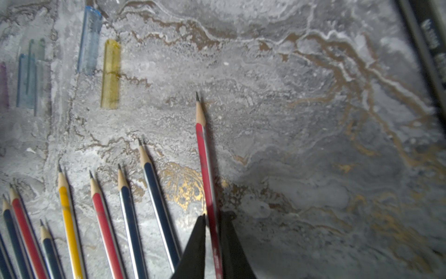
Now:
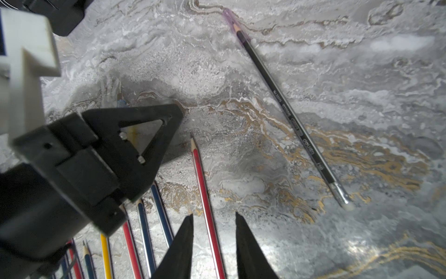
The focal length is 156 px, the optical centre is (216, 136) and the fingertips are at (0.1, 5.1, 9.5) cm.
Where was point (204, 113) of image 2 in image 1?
[250, 53]
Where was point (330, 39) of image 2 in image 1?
out of view
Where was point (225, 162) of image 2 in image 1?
[280, 148]
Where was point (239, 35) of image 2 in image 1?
out of view
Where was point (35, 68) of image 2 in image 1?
out of view
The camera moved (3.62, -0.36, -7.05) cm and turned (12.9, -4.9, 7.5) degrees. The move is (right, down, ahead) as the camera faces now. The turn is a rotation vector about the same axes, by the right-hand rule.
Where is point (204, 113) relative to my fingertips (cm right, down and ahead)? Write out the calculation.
Same point in image 1: (250, 53)
Lens distortion: small
Without the rotation = (250, 53) rotated by (-12.9, 4.9, -7.5) degrees = (252, 89)
Shift in x = 252 - 204 = 48 px
Pixels from centre = 252 - 216 = 36 px
Depth = (focal length * move right - pixels from centre * move ahead) / shift = (156 * 3.62 - 36 * (-7.05)) / 48 = (564.72 - (-253.8)) / 48 = 818.52 / 48 = 17.1 cm
Right of the camera = (x - centre x) * depth / focal length = (204 - 216) * 17.1 / 156 = -1.3 cm
Down from the camera = (y - centre y) * depth / focal length = (113 - 136) * 17.1 / 156 = -2.5 cm
Offset = (right, down, depth) - fingertips = (-1.3, -2.5, 17.1) - (0.1, 5.1, 9.5) = (-1.4, -7.6, 7.6) cm
Would the fingertips close on that exact spot? no
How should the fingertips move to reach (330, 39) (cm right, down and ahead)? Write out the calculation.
Same point in image 1: out of view, so can't triangulate
Estimated depth: about 13.3 cm
Right of the camera: about 9.8 cm
Down from the camera: about -7.7 cm
Offset = (right, down, depth) - fingertips = (9.8, -7.7, 13.3) - (0.1, 5.1, 9.5) = (9.7, -12.8, 3.8) cm
Would the fingertips close on that exact spot? no
